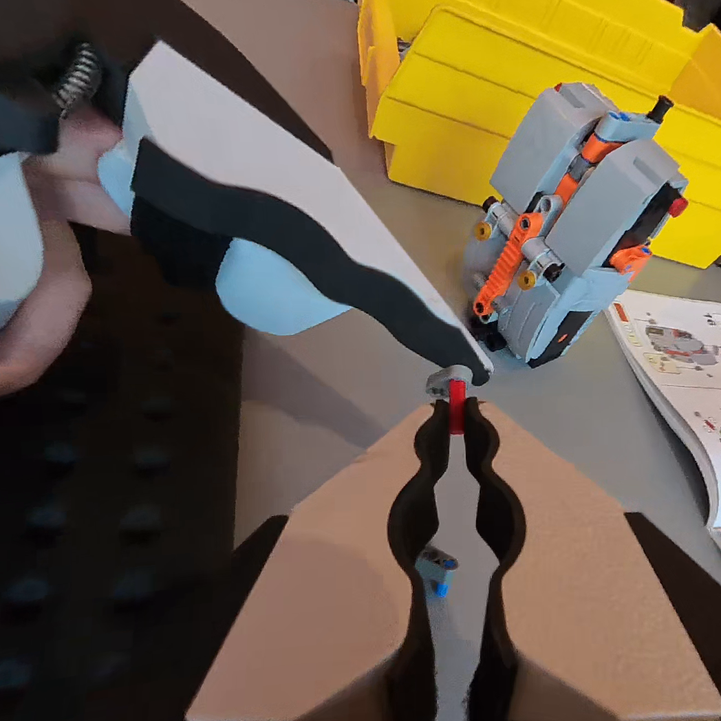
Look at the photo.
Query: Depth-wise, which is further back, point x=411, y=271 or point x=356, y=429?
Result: point x=356, y=429
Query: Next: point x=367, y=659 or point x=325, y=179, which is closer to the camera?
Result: point x=367, y=659
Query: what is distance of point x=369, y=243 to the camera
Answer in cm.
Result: 13.8 centimeters
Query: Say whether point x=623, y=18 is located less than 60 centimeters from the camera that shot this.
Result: yes
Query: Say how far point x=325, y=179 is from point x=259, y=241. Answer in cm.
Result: 2.1 centimeters
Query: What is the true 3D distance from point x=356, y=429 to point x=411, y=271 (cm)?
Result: 11.4 centimeters
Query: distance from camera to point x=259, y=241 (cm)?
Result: 14.2 centimeters
